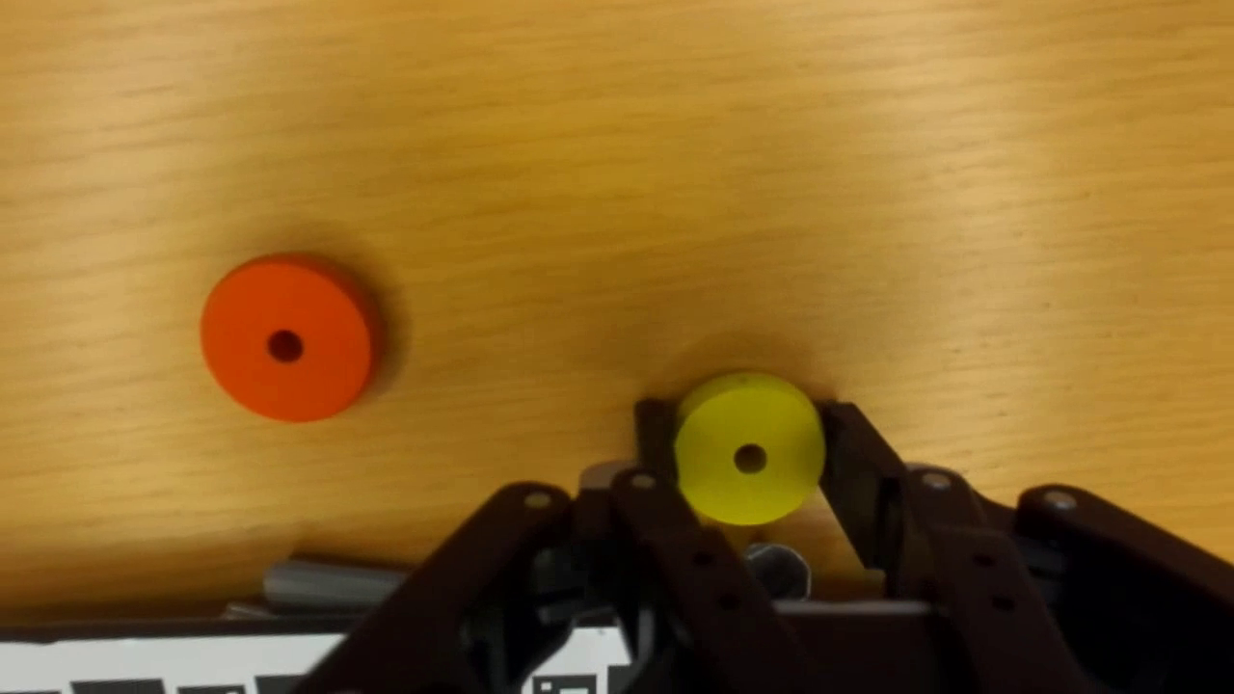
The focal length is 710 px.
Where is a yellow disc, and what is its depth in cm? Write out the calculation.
Pixel: (751, 429)
Edges: (748, 372), (748, 526)
Size in pixels = 526 - 372 = 154 px
Physical size: about 3.7 cm
Distance from the camera = focal length * physical size / size in pixels = 710 * 3.7 / 154 = 17.1 cm
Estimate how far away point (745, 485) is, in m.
0.166
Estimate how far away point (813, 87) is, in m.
0.151
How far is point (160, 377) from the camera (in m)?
0.161
